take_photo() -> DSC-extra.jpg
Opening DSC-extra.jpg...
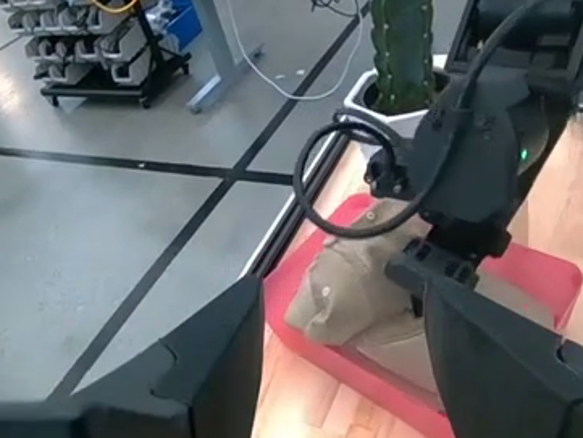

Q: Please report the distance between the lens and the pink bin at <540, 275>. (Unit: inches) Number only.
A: 18.9
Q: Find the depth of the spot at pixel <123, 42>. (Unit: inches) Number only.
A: 127.4
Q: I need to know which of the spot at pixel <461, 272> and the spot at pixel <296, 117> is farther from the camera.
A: spot at pixel <296, 117>
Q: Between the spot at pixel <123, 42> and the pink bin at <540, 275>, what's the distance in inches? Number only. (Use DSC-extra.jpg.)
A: 127.7
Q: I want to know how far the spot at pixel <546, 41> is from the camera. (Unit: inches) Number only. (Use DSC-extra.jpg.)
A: 11.9
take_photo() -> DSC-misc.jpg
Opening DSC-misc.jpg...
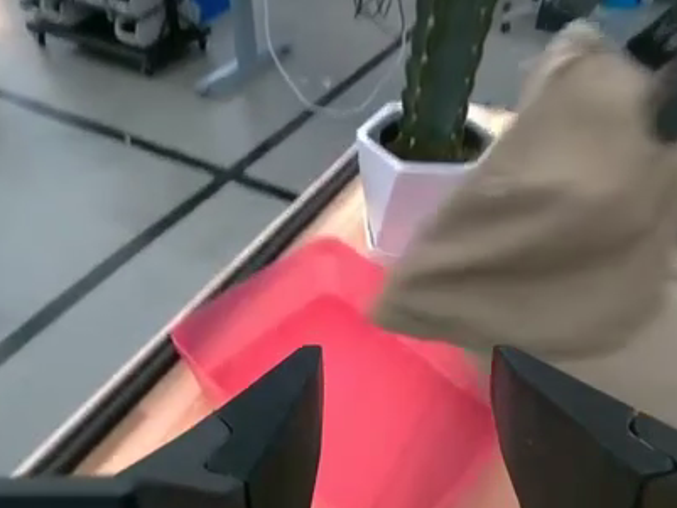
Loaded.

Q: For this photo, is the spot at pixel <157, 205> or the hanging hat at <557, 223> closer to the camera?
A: hanging hat at <557, 223>
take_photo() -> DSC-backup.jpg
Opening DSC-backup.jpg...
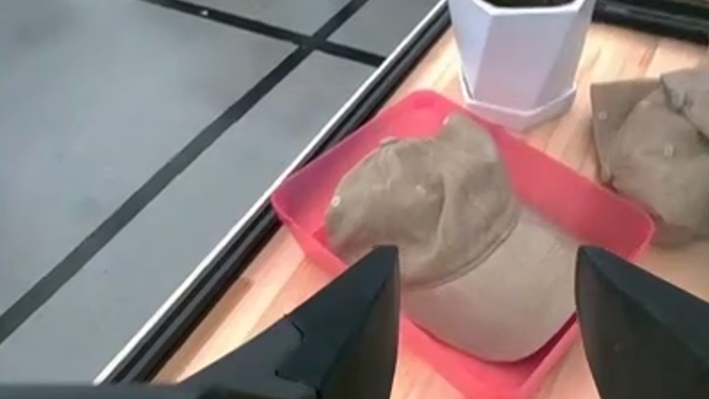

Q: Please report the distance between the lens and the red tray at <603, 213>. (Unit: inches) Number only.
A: 17.5
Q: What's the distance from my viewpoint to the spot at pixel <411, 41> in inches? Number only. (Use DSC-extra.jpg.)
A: 21.3
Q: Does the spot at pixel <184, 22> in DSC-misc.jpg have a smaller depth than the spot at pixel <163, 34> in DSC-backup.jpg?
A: No.
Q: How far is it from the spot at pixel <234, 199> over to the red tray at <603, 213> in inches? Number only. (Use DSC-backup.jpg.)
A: 61.7
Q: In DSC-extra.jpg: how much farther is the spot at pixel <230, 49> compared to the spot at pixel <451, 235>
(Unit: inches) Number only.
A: 115.1
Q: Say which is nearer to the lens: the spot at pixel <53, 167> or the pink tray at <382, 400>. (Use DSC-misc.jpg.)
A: pink tray at <382, 400>
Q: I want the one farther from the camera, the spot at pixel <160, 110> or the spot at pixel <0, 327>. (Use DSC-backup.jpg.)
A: spot at pixel <160, 110>
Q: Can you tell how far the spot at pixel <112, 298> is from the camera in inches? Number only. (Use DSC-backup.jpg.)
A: 67.8
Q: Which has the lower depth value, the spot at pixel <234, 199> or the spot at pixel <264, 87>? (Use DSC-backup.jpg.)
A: spot at pixel <234, 199>
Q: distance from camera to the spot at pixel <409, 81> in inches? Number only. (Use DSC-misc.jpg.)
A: 20.0
